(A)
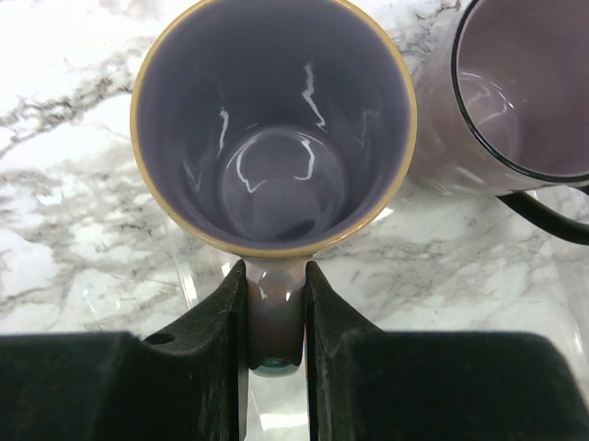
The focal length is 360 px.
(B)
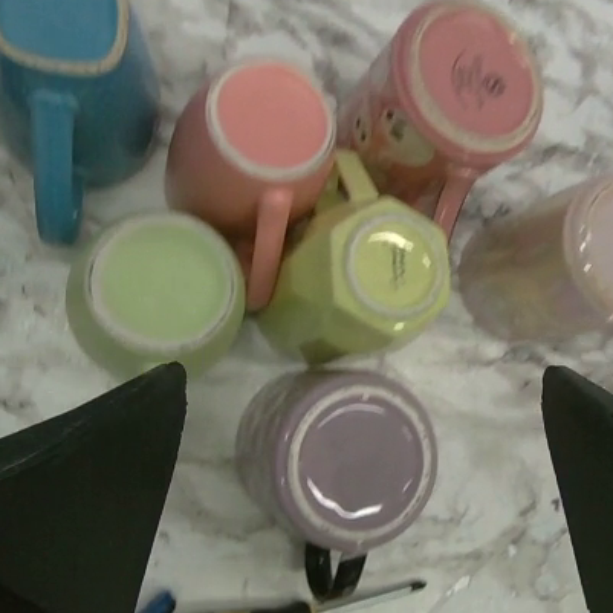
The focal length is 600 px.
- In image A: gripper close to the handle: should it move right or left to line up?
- right
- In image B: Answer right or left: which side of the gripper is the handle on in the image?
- left
